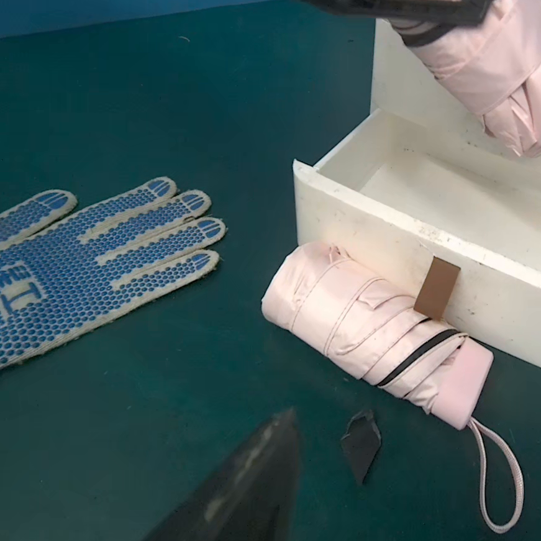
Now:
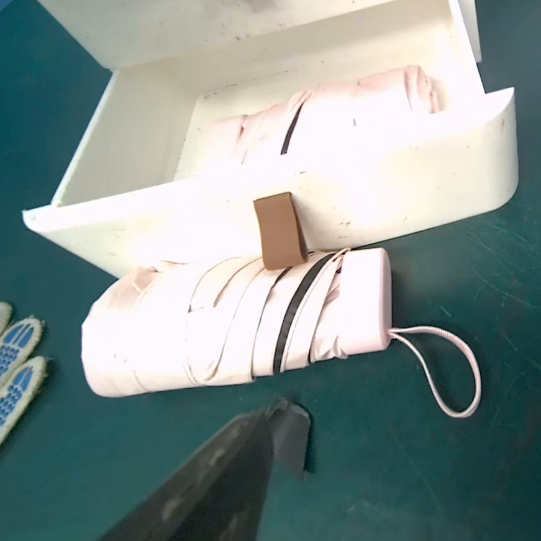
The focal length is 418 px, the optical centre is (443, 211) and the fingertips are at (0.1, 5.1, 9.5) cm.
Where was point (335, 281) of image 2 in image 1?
[454, 353]
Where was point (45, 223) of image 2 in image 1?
[304, 176]
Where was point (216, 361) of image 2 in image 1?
[352, 346]
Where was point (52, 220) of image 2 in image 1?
[306, 180]
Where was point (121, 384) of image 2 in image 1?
[282, 312]
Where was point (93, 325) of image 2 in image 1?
[292, 261]
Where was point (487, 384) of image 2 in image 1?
[523, 519]
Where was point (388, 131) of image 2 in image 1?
out of view
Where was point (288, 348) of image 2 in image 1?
[402, 375]
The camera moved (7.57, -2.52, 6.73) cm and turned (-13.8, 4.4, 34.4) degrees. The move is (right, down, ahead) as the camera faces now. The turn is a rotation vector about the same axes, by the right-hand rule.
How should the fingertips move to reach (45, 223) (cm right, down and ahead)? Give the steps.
In image 1: (304, 176)
Lens distortion: small
With the camera's turn undone = (304, 176) rotated by (13.8, -4.4, -34.4) degrees = (240, 176)
Disparity in x = 240 − 45 = 195 px
Pixels from centre = 240 − 443 = -203 px
Depth = (focal length × move right − pixels from centre × move ahead) / disparity = (418 × 7.57 − (-203) × 6.73) / 195 = (3164.26 − (-1366.19)) / 195 = 4530.45 / 195 = 23.2 cm
Right of the camera = (x − centre x) × depth / focal length = (45 − 443) × 23.2 / 418 = -22.1 cm
Down from the camera = (y − centre y) × depth / focal length = (223 − 211) × 23.2 / 418 = 0.7 cm
Offset = (right, down, depth) − fingertips = (-22.1, 0.7, 23.2) − (0.1, 5.1, 9.5) = (-22.2, -4.4, 13.7) cm
Between the fingers? no
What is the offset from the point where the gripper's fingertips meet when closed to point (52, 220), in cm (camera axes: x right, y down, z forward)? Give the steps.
In image 1: (306, 180)
Lens distortion: small
With the camera's turn undone = (306, 180) rotated by (13.8, -4.4, -34.4) degrees = (244, 178)
Disparity in x = 244 − 52 = 192 px
Pixels from centre = 244 − 443 = -199 px
Depth = (focal length × move right − pixels from centre × move ahead) / disparity = (418 × 7.57 − (-199) × 6.73) / 192 = (3164.26 − (-1339.27)) / 192 = 4503.53 / 192 = 23.5 cm
Right of the camera = (x − centre x) × depth / focal length = (52 − 443) × 23.5 / 418 = -22.0 cm
Down from the camera = (y − centre y) × depth / focal length = (220 − 211) × 23.5 / 418 = 0.5 cm
Offset = (right, down, depth) − fingertips = (-22.0, 0.5, 23.5) − (0.1, 5.1, 9.5) = (-22.1, -4.6, 14.0) cm
Between the fingers? no
